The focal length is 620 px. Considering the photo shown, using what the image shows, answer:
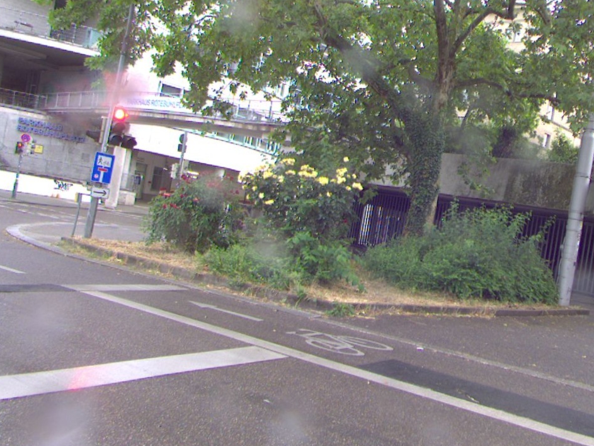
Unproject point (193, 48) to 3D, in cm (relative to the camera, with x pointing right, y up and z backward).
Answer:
(-282, 474, -1852)

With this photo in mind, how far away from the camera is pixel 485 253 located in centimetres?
1238

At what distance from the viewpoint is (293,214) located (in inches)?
446

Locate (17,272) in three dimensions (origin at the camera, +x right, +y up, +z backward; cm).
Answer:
(-415, -73, -1050)

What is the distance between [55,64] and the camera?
47.0m

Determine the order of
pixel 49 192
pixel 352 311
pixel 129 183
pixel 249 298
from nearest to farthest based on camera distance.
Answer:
1. pixel 352 311
2. pixel 249 298
3. pixel 49 192
4. pixel 129 183

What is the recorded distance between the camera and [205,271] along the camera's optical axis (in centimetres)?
1182

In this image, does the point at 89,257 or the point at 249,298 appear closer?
the point at 249,298

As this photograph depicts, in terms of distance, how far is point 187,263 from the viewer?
13068 millimetres

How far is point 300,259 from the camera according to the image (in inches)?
451

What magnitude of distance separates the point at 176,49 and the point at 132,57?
8.22 feet

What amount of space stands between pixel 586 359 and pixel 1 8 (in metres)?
43.1

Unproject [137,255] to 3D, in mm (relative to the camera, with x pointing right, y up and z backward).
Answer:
(-3177, -635, -13640)

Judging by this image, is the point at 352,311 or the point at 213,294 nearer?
the point at 352,311

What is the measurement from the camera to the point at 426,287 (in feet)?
41.0

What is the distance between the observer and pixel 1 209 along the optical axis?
27079mm

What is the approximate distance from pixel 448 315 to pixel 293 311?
10.3ft

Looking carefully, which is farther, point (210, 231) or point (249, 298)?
point (210, 231)

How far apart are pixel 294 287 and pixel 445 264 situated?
370 cm

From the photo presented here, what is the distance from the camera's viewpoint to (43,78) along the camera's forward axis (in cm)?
4981

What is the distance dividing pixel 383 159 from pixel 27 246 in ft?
35.8

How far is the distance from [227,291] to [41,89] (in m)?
43.6

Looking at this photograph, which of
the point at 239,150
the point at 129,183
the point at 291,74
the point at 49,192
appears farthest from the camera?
the point at 239,150
